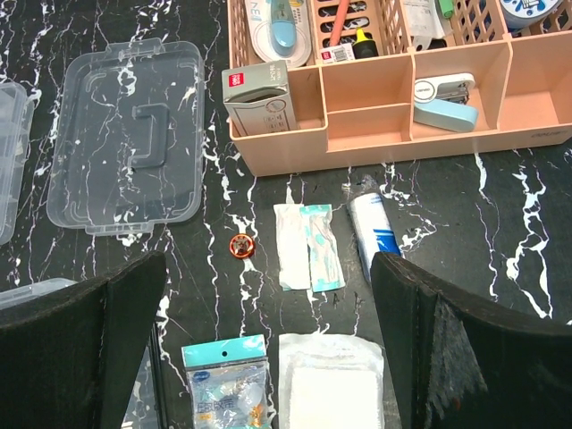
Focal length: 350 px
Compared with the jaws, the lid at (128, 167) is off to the left.
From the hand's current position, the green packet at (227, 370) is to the left.
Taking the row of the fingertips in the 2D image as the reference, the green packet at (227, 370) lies below it.
